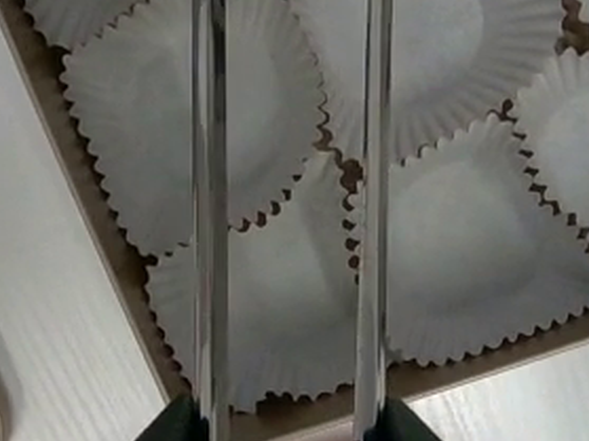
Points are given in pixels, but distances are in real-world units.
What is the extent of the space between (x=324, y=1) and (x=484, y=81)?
0.049m

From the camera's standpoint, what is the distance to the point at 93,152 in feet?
0.763

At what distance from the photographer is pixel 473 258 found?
25.3 centimetres

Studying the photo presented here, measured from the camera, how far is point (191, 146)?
23.9cm

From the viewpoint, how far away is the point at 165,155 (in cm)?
23.8

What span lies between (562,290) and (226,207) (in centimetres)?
10.1

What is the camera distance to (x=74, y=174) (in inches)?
8.76

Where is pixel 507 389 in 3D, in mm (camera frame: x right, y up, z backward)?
(72, -57, -273)

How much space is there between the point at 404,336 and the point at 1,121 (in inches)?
5.59

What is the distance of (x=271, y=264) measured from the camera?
24.5 cm

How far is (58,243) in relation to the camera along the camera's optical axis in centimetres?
27.1

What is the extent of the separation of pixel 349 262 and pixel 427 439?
0.129 metres

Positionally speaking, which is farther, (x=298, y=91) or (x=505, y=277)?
(x=505, y=277)

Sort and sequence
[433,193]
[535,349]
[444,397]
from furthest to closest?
1. [444,397]
2. [433,193]
3. [535,349]

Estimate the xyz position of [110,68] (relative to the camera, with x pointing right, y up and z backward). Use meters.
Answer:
(-0.050, 0.041, -0.231)

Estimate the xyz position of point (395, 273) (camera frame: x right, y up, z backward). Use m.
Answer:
(0.031, -0.017, -0.257)

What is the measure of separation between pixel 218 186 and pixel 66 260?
0.067m

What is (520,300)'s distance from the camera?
0.803ft

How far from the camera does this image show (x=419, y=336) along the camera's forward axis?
0.802ft

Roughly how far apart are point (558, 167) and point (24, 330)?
179 mm

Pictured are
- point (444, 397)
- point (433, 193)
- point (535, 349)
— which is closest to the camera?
point (535, 349)

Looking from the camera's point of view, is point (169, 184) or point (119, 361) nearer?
point (169, 184)

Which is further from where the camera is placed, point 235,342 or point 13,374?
point 13,374
